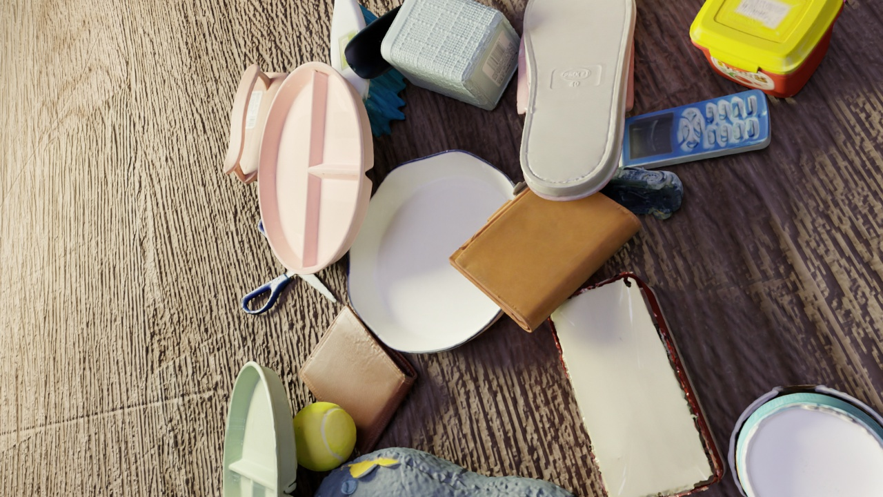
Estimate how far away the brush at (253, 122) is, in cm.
79.8
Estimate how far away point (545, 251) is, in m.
0.522
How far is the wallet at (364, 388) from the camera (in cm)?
65.9
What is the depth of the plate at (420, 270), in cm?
63.4
